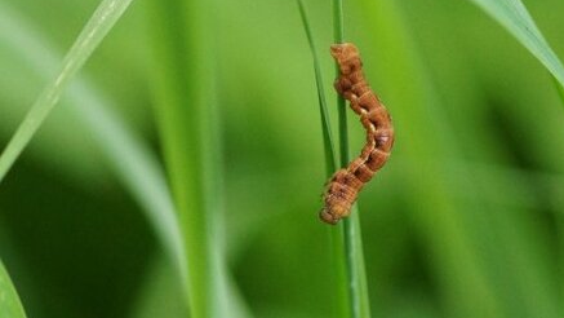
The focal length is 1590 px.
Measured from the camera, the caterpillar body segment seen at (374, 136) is 19.7 centimeters away.
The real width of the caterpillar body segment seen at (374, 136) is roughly 0.3 centimeters.
